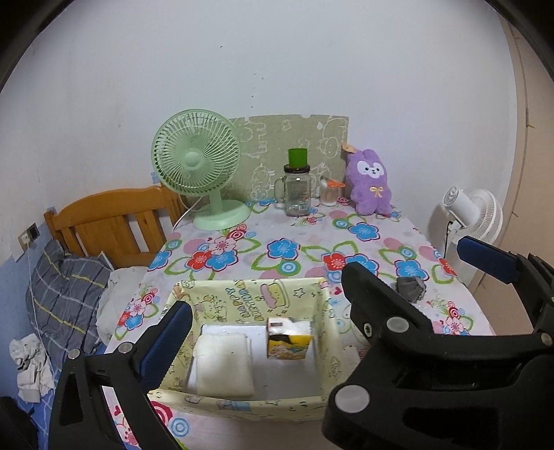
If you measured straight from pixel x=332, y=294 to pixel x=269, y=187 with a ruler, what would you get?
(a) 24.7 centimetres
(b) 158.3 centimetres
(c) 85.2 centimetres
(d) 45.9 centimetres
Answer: (d) 45.9 centimetres
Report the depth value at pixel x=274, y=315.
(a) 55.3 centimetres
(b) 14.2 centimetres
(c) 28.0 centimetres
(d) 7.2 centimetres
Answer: (c) 28.0 centimetres
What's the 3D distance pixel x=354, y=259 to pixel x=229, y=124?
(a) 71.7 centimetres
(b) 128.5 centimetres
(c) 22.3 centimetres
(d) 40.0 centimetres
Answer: (d) 40.0 centimetres
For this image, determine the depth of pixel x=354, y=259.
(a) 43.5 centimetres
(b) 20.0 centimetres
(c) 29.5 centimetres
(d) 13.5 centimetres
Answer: (a) 43.5 centimetres
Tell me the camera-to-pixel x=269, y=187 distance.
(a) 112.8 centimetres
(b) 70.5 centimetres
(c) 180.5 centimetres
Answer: (b) 70.5 centimetres
